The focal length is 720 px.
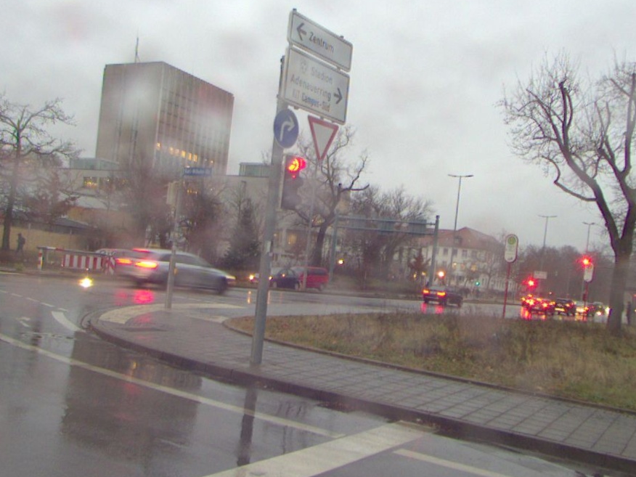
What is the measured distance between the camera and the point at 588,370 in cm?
1262

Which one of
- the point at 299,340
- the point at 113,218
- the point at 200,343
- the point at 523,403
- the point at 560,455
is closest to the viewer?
the point at 560,455

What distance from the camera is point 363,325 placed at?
17321 mm

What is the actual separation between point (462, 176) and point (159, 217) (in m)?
30.6

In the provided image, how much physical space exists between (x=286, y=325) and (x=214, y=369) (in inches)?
229

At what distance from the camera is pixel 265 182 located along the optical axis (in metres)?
11.3

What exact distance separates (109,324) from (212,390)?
20.1 ft

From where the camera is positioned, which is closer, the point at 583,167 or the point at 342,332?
the point at 342,332

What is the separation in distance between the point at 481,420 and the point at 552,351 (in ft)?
21.3

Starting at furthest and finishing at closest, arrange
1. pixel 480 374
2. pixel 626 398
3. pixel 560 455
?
pixel 480 374 → pixel 626 398 → pixel 560 455

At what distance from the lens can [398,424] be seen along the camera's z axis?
8365mm

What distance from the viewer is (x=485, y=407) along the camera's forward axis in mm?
9535

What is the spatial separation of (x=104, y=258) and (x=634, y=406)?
25.0 m

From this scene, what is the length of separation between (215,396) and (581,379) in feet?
21.6

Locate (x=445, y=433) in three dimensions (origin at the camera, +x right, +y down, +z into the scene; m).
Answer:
(1.49, 2.20, 8.37)

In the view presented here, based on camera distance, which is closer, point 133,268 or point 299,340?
point 299,340

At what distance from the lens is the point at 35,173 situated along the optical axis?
2110 inches

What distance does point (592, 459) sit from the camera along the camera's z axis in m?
7.73

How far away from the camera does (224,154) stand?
11.3 metres

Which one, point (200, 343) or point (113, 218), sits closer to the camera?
point (200, 343)

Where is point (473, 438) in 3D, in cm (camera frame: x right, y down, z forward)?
(179, 223, 828)

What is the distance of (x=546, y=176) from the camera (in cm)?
2686

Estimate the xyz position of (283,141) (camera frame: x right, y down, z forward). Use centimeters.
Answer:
(-54, -143, 1114)
